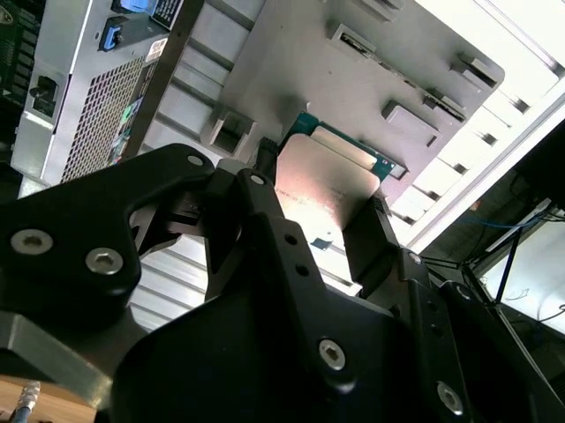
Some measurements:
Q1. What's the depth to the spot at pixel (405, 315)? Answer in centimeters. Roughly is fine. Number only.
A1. 9

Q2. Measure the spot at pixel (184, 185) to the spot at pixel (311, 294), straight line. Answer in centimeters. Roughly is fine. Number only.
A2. 5

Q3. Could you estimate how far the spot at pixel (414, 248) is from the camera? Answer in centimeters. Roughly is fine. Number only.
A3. 43

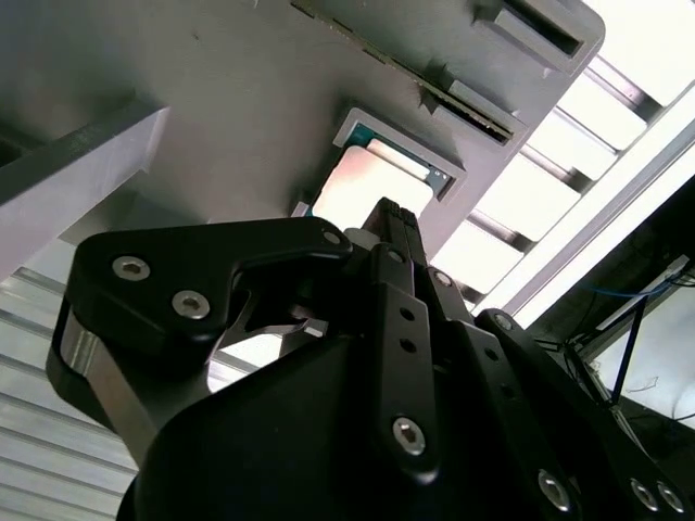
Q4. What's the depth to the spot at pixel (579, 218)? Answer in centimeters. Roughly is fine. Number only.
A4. 21

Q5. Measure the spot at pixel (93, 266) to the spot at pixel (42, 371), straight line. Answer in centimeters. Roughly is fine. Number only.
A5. 27

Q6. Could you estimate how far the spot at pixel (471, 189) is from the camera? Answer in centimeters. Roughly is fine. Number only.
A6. 20

